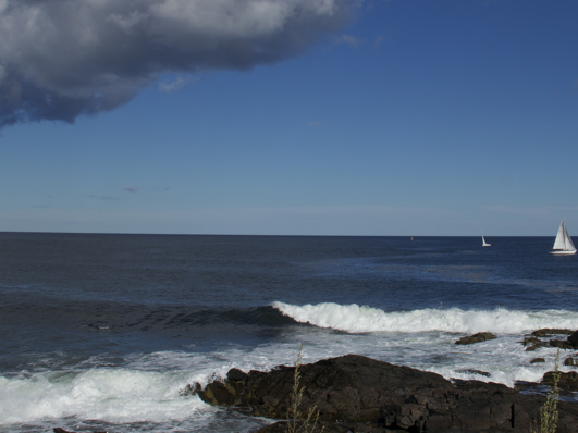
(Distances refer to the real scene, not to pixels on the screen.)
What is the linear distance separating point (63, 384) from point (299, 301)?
2699 centimetres

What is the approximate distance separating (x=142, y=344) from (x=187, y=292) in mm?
21803

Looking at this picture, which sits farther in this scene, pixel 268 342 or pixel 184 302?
pixel 184 302

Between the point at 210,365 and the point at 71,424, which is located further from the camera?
the point at 210,365

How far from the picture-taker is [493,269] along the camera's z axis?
7642 cm

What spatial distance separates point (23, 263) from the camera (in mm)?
80447

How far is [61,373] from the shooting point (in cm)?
2092

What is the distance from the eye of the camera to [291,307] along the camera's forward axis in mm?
37752

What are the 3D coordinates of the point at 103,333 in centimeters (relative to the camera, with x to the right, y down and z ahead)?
(-885, 564, 3052)

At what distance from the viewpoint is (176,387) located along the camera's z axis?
61.4 ft

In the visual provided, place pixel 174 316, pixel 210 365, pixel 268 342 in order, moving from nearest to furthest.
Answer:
pixel 210 365, pixel 268 342, pixel 174 316

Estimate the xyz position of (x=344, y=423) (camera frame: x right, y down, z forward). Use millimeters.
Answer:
(1455, 5268, 15545)

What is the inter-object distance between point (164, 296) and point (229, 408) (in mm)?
29956

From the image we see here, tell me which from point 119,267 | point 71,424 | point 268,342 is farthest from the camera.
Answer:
point 119,267

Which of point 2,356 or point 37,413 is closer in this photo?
point 37,413

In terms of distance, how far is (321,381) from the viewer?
1750 centimetres

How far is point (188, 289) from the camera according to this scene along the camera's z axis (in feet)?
167

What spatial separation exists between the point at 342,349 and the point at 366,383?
8.65 metres

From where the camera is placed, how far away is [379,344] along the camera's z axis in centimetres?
2655

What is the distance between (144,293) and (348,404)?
34.5m

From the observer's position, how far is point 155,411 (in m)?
16.9

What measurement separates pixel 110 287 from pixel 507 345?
3638 centimetres

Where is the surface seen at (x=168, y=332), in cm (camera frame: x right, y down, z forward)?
(-593, 577, 3118)
